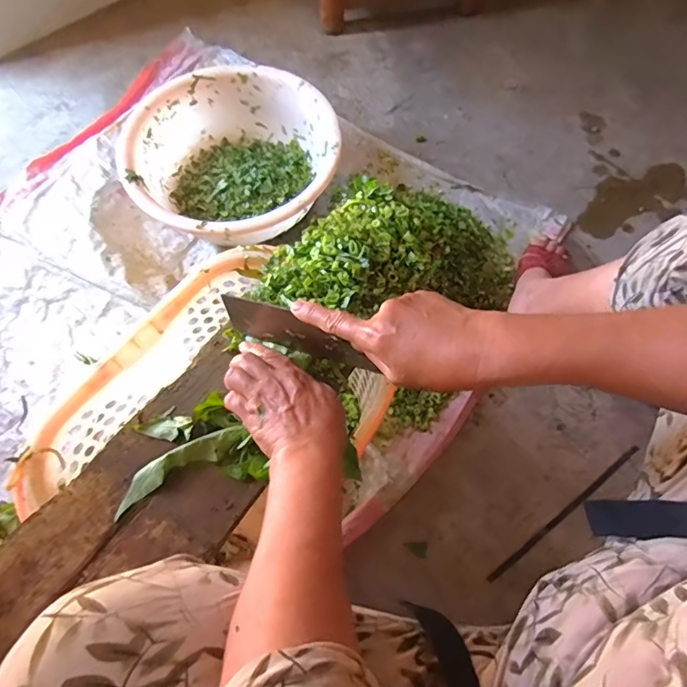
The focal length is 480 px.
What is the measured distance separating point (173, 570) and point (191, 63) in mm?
1033

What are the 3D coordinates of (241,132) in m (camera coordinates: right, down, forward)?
(-0.203, -0.418, 0.958)

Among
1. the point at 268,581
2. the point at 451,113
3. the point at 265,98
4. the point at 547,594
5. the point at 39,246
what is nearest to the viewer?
the point at 268,581

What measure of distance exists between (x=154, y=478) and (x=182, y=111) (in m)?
0.719

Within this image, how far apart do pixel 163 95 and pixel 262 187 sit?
24.1 cm

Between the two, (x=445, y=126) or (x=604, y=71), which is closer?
(x=445, y=126)

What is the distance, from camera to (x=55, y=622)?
0.904 ft

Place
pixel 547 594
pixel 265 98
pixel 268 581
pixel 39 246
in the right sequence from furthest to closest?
pixel 265 98 > pixel 39 246 > pixel 547 594 > pixel 268 581

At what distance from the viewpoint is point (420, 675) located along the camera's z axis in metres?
0.339

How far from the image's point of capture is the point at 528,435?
2.466ft

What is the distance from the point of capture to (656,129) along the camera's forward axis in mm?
1036

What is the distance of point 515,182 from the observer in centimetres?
93.3

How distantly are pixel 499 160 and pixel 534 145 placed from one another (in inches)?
3.26

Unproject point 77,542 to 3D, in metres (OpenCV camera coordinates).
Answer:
(-0.245, 0.183, 0.444)

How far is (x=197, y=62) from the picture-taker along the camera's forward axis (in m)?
1.014

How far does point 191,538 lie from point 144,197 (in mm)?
549

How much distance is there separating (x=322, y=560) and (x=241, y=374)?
20.2 centimetres

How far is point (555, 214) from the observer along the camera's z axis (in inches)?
35.03

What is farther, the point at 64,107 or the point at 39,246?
the point at 64,107

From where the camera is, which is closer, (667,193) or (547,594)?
(547,594)

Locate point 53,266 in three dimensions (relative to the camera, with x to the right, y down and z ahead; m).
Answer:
(-0.485, -0.129, 0.809)

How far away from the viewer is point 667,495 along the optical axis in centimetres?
40.2

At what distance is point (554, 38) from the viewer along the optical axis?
1.086m
